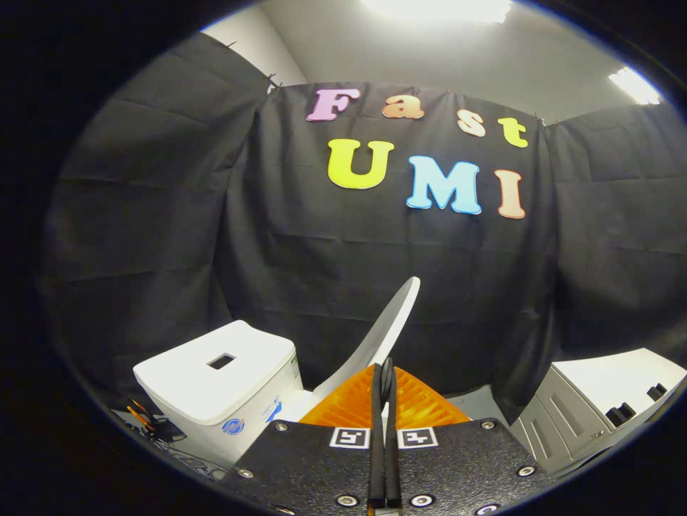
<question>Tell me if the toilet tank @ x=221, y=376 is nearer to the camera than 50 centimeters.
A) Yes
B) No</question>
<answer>A</answer>
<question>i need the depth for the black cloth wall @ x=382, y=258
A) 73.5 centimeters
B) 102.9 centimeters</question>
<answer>B</answer>
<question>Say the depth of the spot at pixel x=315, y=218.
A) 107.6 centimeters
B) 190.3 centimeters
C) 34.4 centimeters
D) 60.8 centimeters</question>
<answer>A</answer>
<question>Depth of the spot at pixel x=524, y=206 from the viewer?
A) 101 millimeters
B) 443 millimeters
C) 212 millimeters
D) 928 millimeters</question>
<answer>D</answer>
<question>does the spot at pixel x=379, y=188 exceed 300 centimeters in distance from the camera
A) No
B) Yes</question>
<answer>A</answer>
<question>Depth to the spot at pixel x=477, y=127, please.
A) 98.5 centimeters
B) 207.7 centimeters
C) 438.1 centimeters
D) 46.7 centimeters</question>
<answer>A</answer>
